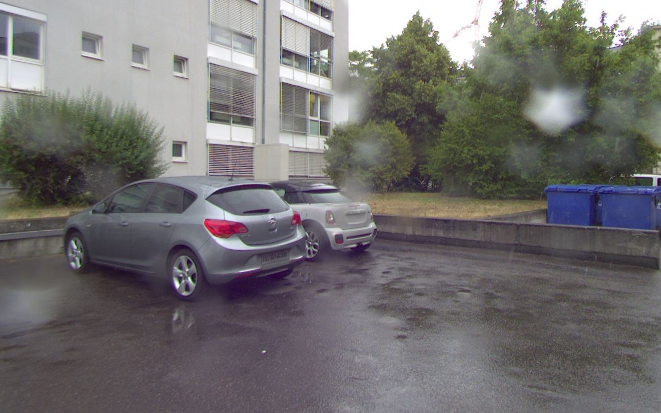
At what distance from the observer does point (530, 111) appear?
57.8 ft

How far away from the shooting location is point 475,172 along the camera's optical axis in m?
18.5

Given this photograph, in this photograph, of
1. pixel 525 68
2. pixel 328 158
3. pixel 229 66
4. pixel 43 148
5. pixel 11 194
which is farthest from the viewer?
pixel 328 158

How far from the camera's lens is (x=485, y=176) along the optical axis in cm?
1776

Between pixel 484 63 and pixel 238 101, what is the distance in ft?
34.1

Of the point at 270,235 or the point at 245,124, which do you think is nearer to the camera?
the point at 270,235

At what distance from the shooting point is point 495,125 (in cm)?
1722

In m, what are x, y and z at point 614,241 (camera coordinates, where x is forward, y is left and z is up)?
(7.95, -4.63, -0.55)

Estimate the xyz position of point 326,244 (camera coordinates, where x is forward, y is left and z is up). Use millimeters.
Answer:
(8829, 66, -645)

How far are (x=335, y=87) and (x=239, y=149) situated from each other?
7.25m

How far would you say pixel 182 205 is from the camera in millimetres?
6432

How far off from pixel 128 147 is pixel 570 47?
15007 mm

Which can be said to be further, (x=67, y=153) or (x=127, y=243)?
(x=67, y=153)

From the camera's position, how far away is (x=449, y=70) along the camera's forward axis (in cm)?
3628

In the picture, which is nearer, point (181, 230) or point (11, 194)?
point (181, 230)

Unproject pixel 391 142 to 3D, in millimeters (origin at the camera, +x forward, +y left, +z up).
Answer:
(21141, -2669, 2676)

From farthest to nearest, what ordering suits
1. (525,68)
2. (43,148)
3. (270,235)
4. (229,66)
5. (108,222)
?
(229,66), (525,68), (43,148), (108,222), (270,235)

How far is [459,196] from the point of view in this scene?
18616 mm

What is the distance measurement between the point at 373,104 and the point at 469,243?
27078 mm

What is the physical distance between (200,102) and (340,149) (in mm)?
6127

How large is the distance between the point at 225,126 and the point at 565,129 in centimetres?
1290

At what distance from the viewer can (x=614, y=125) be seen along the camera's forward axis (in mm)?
17869

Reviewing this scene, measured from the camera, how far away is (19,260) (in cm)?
883
